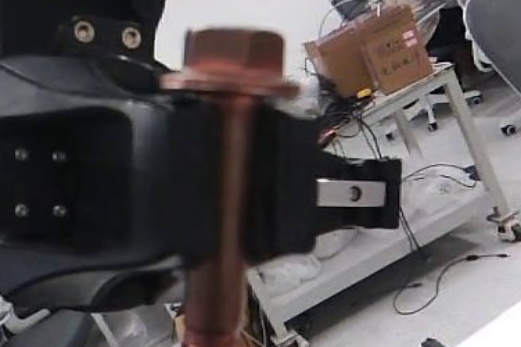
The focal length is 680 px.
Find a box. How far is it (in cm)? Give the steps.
Location: (394, 50)
Edges: (380, 13), (407, 86)
Span in pixels = √((407 - 380)² + (86 - 13)²) = 78 px
Real span ≈ 32.3 cm
Distance from the camera = focal length · real span / span in pixels = 680 · 32.3 / 78 = 281.6 cm
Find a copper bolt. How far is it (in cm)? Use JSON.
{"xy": [234, 65], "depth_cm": 9.5}
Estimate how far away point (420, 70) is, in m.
2.88
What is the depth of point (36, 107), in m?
0.13
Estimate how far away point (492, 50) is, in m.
1.55
